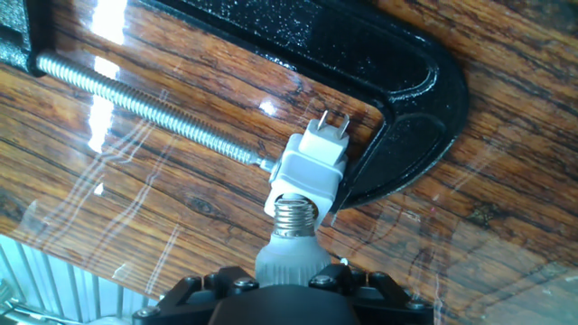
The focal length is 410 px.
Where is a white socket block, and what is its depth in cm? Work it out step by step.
Location: (308, 176)
Edges: (279, 163), (337, 183)
Span in the image = sqrt((337 - 279)^2 + (183 - 163)^2) = 61 px
True span: about 3.9 cm
Distance from the camera = focal length * true span / span in the image = 410 * 3.9 / 61 = 26.2 cm
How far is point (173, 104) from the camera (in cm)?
29.4
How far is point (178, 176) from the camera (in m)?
0.36
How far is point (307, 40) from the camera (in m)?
0.21
